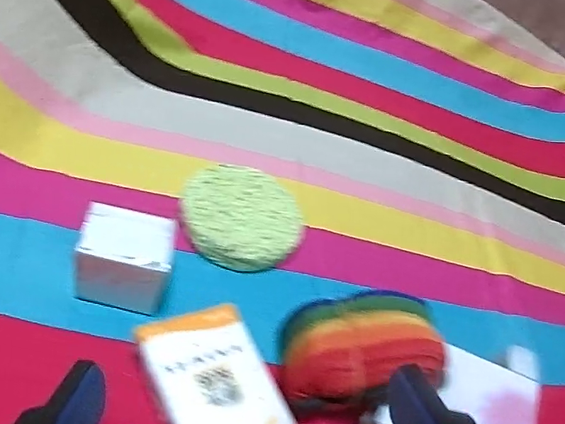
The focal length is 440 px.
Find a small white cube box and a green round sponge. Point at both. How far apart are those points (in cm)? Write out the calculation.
Small white cube box: pixel (125, 249), depth ≈ 19.1 cm
Green round sponge: pixel (243, 223), depth ≈ 25.8 cm
Offset across the image ≈ 5.4 cm
Depth offset = 25.8 − 19.1 = 6.7 cm
Total distance = √(offset across the image² + depth offset²) = √(5.4² + 6.7²) = 8.6 cm
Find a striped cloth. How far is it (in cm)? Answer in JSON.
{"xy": [101, 37], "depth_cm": 31.1}
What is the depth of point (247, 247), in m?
0.247
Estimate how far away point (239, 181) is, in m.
0.279
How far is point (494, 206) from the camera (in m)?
0.410
